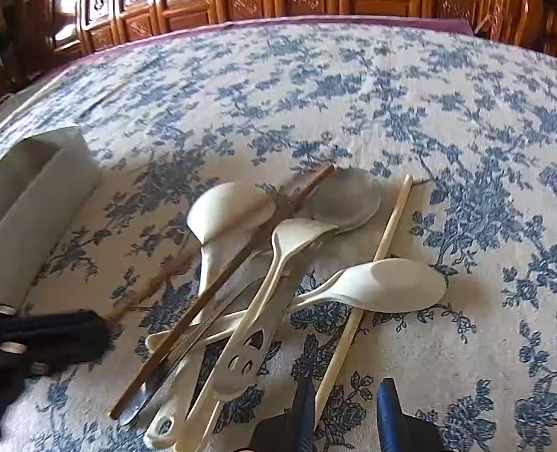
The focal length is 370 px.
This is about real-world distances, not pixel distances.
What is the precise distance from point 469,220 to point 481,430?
131 mm

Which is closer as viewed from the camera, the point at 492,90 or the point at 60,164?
the point at 60,164

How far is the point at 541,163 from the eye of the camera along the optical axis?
24.4 cm

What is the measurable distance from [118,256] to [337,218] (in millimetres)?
147

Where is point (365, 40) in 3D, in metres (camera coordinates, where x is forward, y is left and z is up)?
(0.486, -0.113, 0.279)

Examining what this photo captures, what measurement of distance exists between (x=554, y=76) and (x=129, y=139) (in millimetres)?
556

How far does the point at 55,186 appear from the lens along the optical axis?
25.4 centimetres

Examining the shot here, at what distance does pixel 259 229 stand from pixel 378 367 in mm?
101

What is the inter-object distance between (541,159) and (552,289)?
0.143 m

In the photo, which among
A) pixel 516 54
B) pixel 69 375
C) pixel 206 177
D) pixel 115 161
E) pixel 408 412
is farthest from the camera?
pixel 516 54

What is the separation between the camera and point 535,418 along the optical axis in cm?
11.8

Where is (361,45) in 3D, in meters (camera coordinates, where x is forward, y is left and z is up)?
(0.470, -0.103, 0.262)

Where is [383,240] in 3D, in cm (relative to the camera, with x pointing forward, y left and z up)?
(20.1, -5.9, -0.7)

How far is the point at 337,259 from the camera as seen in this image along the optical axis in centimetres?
20.1

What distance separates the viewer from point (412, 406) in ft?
0.447

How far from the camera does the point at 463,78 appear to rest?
1.213 ft

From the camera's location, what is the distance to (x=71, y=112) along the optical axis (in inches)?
19.27

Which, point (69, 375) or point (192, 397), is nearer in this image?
point (192, 397)

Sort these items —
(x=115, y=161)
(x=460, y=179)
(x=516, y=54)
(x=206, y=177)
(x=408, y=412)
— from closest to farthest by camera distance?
(x=408, y=412)
(x=460, y=179)
(x=206, y=177)
(x=115, y=161)
(x=516, y=54)

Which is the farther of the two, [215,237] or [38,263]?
[38,263]

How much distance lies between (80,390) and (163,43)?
0.689 meters

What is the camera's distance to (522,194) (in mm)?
221

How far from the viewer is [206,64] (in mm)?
487
